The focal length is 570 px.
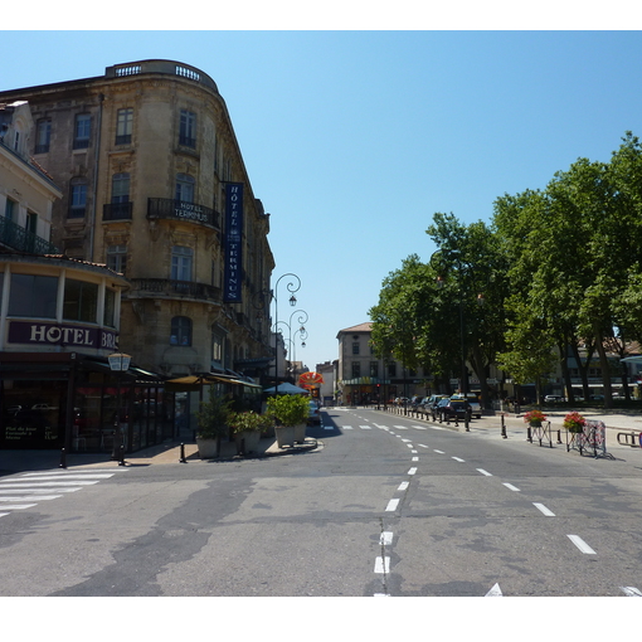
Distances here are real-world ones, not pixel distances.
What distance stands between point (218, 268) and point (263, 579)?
30592mm

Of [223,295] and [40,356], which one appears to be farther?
[223,295]

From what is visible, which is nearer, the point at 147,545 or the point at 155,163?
the point at 147,545

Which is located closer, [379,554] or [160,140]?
[379,554]

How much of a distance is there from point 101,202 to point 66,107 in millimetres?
6617

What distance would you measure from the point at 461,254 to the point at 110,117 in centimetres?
3098

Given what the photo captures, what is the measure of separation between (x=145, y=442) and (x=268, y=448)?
16.6 ft

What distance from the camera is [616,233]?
1584 inches

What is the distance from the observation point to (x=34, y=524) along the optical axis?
9.56 meters

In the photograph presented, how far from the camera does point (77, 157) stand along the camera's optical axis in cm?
3360

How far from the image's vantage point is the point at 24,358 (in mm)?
20118

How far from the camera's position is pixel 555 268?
4396 centimetres

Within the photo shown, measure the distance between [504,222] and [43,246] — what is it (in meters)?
43.1

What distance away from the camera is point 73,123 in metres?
33.9

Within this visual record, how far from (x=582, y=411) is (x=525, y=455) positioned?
2861cm

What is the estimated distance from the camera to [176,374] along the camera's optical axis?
102 feet

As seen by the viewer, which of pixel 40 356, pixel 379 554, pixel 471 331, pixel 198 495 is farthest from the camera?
pixel 471 331

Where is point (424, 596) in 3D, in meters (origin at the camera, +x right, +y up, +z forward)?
(1.02, -2.70, 5.64)

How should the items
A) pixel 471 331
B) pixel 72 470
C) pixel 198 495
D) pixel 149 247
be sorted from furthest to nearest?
pixel 471 331, pixel 149 247, pixel 72 470, pixel 198 495

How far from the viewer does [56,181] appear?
3358 cm

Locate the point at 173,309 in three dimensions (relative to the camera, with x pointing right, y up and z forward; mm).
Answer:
(-8063, 653, 31357)

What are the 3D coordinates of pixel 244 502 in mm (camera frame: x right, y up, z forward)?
(-1450, -3466, 10984)

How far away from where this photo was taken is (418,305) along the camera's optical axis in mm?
51138
